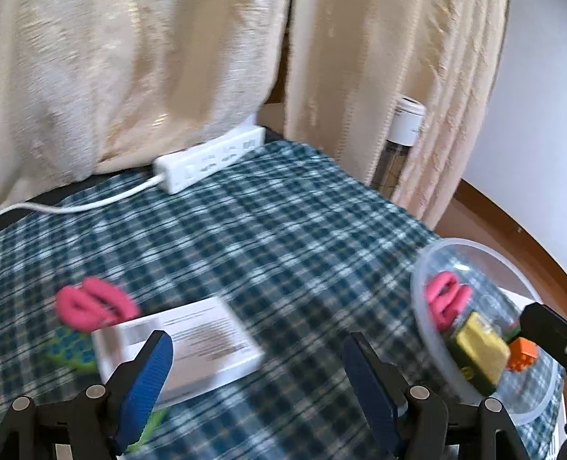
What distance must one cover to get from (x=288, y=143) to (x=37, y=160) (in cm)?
37.7

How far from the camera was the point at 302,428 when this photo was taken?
157 mm

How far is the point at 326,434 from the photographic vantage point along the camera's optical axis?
0.508 ft

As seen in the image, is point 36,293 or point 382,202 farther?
point 382,202

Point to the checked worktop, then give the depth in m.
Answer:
(255,233), 0.298 m

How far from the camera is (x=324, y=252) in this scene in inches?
11.38

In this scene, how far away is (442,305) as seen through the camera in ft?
0.79

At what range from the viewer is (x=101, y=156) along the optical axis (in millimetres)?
313

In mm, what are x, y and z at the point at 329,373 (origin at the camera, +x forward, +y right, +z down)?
(191, 37, 107)

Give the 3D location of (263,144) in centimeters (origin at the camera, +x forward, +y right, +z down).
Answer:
(46.3, -3.2, -14.6)

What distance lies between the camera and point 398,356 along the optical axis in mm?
208

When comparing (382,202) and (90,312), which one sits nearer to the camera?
(90,312)

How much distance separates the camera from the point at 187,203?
32.4cm

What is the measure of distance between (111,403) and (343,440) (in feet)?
0.54

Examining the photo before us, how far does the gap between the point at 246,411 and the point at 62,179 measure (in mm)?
361

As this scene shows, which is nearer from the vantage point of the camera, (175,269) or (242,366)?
(242,366)

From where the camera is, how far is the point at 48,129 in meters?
0.22

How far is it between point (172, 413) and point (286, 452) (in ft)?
0.27
